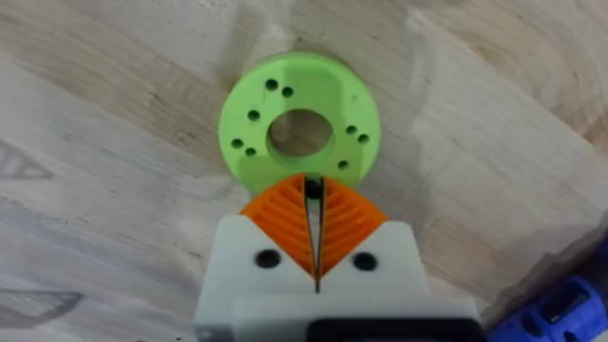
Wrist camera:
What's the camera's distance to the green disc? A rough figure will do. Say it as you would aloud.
Seven inches.
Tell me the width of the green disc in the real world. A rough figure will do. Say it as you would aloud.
Three inches.
